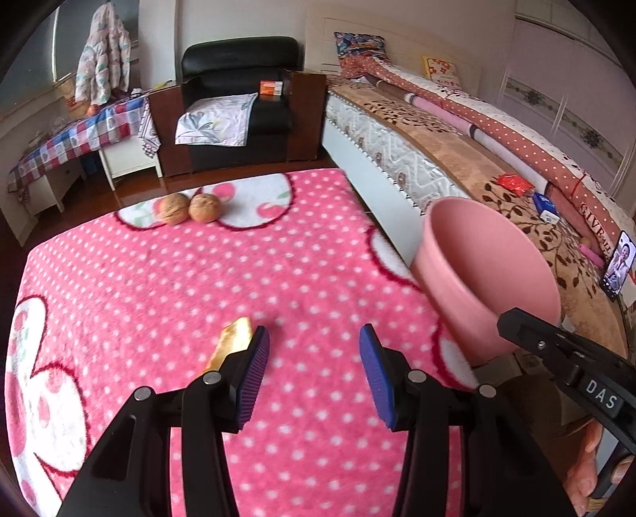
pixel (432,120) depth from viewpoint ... 0.680 m
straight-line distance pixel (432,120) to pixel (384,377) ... 0.916 m
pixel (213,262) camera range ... 0.221 m
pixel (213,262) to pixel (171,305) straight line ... 0.059 m
